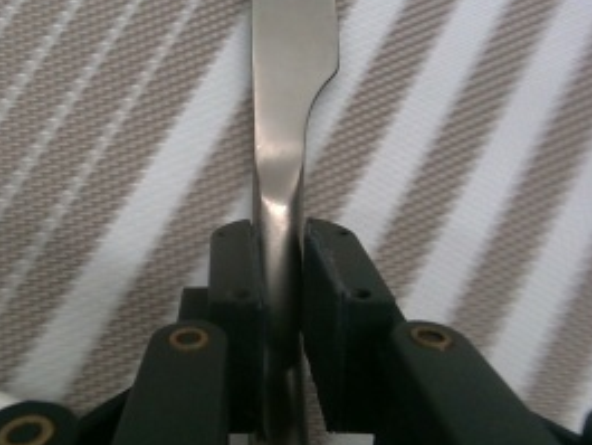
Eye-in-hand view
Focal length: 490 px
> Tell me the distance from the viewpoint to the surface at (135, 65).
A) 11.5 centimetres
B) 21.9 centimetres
A) 11.5 centimetres
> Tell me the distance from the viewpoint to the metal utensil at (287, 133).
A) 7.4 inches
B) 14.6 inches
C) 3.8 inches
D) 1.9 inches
C) 3.8 inches
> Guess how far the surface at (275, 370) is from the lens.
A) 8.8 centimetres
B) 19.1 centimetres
A) 8.8 centimetres
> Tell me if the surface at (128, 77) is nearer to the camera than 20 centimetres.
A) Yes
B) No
A) Yes
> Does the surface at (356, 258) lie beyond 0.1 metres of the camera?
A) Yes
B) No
B) No
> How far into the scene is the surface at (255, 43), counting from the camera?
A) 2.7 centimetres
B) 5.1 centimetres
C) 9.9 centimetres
C) 9.9 centimetres
